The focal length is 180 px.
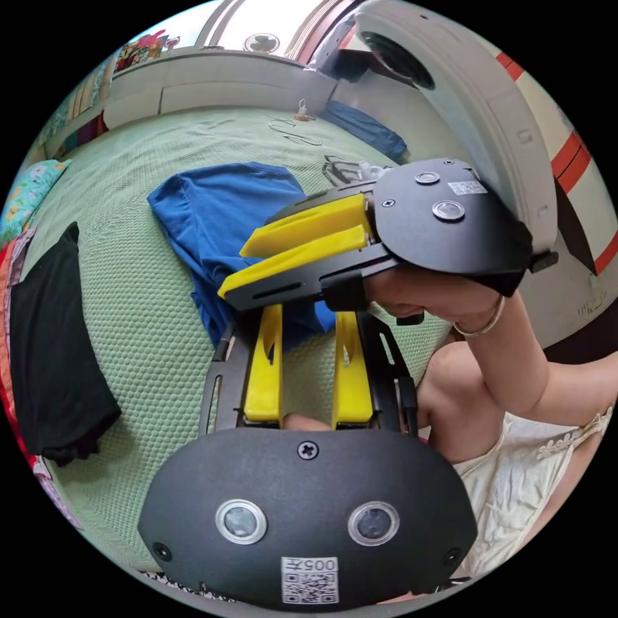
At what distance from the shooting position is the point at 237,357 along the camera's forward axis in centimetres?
8.2

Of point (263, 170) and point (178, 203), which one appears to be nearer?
point (178, 203)

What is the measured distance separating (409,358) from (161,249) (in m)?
0.445

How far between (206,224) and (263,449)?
267 millimetres

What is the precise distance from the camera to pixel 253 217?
10.33 inches

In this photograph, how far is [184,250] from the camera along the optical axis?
191 millimetres

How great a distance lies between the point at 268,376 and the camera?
7.6cm

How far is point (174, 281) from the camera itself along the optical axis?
19.1cm

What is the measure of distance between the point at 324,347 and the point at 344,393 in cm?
17.5

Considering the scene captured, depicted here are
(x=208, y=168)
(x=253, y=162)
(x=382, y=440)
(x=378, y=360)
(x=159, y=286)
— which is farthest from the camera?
(x=253, y=162)

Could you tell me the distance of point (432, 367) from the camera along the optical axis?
318 millimetres

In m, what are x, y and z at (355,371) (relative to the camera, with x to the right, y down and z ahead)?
(0.020, 0.026, 0.079)

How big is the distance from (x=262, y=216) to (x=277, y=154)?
0.354 metres

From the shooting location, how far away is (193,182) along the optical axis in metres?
0.217

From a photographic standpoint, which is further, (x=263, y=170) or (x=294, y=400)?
(x=263, y=170)

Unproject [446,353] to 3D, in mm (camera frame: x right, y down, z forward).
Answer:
(284, 82, 315)

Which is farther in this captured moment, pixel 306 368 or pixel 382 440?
pixel 306 368

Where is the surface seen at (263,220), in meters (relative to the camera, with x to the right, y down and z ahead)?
(-0.078, -0.153, 0.267)

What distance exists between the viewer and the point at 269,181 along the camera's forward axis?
299 mm

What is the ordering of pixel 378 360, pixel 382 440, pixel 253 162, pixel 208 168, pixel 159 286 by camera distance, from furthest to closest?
pixel 253 162
pixel 208 168
pixel 159 286
pixel 378 360
pixel 382 440

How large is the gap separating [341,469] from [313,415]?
18.4cm

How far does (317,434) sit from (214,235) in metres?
0.253

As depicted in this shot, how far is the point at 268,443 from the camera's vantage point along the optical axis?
47 mm
